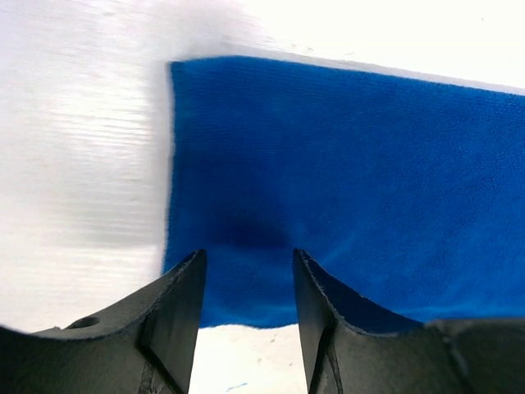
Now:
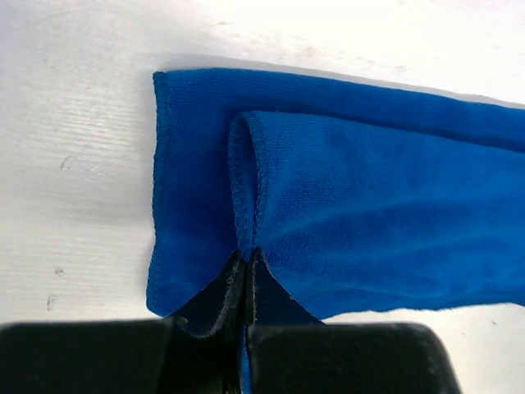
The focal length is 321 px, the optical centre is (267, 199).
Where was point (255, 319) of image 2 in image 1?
on the gripper
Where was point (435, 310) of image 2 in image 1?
hidden
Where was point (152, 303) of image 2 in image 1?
hidden
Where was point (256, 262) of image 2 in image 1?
on the gripper
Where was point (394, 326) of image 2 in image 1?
on the gripper
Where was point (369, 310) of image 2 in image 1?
hidden
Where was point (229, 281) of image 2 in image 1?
on the gripper
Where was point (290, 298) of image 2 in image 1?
on the gripper
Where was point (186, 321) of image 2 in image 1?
on the gripper
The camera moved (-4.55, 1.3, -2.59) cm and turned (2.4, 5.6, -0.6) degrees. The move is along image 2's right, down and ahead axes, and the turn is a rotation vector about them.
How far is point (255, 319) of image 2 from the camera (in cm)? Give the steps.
Match in image 1: it moves with the camera, so can't triangulate
Depth by eye ≈ 7.3 cm
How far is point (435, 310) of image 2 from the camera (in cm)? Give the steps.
Match in image 1: hidden, so can't triangulate
Depth by eye ≈ 25.5 cm
